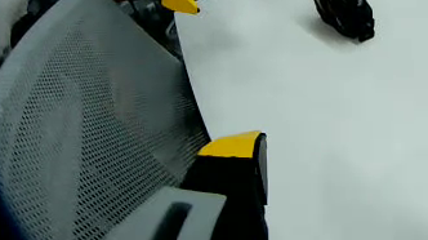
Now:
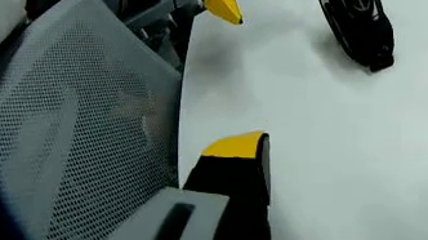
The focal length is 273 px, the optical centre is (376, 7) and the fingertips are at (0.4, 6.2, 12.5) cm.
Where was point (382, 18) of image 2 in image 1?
[364, 4]
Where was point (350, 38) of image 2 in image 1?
[343, 18]
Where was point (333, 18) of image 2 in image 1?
[327, 4]
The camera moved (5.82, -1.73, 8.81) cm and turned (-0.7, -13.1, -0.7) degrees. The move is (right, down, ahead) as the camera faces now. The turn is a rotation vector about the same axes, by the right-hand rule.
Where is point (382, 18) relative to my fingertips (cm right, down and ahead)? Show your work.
Same point in image 1: (364, 4)
Lens distortion: small
With the camera's turn undone = (364, 4) rotated by (0.7, 13.1, 0.7) degrees = (427, 1)
Shift in x = 427 - 382 = 45 px
Pixels from centre = 427 - 376 = 51 px
Depth = (focal length * move right - pixels from centre * move ahead) / shift = (273 * 5.82 - 51 * 8.81) / 45 = (1588.86 - 449.31) / 45 = 1139.55 / 45 = 25.3 cm
Right of the camera = (x - centre x) * depth / focal length = (382 - 376) * 25.3 / 273 = 0.6 cm
Down from the camera = (y - centre y) * depth / focal length = (18 - 7) * 25.3 / 273 = 1.0 cm
Offset = (right, down, depth) - fingertips = (0.6, 1.0, 25.3) - (0.4, 6.2, 12.5) = (0.2, -5.2, 12.8) cm
Would closing now pinch that exact spot? no
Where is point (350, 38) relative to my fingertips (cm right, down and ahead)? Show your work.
Same point in image 1: (343, 18)
Lens distortion: small
With the camera's turn undone = (343, 18) rotated by (0.7, 13.1, 0.7) degrees = (406, 15)
Shift in x = 406 - 350 = 56 px
Pixels from centre = 406 - 376 = 30 px
Depth = (focal length * move right - pixels from centre * move ahead) / shift = (273 * 5.82 - 30 * 8.81) / 56 = (1588.86 - 264.3) / 56 = 1324.56 / 56 = 23.7 cm
Right of the camera = (x - centre x) * depth / focal length = (350 - 376) * 23.7 / 273 = -2.3 cm
Down from the camera = (y - centre y) * depth / focal length = (38 - 7) * 23.7 / 273 = 2.7 cm
Offset = (right, down, depth) - fingertips = (-2.3, 2.7, 23.7) - (0.4, 6.2, 12.5) = (-2.7, -3.5, 11.2) cm
Would closing now pinch that exact spot? no
